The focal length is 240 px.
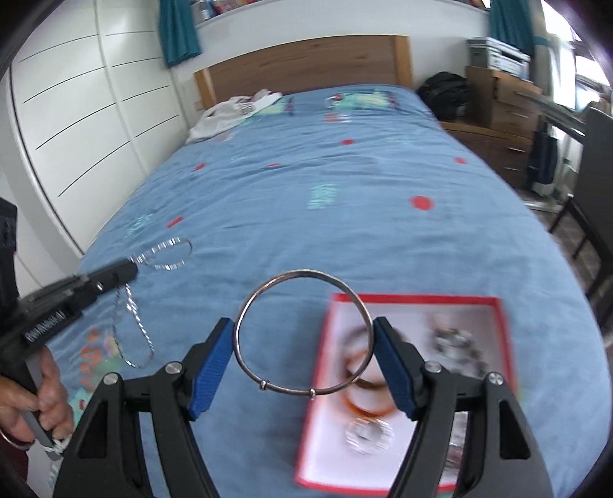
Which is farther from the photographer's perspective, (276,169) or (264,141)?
(264,141)

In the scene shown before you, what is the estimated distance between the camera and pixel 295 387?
8.56 inches

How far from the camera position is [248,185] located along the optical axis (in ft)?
1.818

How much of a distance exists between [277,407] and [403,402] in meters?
0.184

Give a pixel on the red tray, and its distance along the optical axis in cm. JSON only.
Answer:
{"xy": [418, 297], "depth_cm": 23.0}

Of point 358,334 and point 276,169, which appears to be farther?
point 276,169

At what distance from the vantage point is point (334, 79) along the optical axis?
1224mm

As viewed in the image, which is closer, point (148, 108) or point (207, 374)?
point (207, 374)

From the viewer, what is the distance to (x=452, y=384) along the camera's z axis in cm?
5.9

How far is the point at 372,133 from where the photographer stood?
0.709m

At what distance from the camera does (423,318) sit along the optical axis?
0.243 m

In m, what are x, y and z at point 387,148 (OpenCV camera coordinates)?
(0.246, -0.320, 0.600)

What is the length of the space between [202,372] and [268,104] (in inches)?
55.22

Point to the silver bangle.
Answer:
(303, 333)

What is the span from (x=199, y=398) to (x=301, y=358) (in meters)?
0.187

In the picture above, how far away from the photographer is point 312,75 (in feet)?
4.011

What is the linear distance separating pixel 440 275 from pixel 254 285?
10.21 inches

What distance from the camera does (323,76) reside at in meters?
1.220

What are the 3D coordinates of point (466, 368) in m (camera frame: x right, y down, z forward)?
(0.176, 0.119, 0.189)
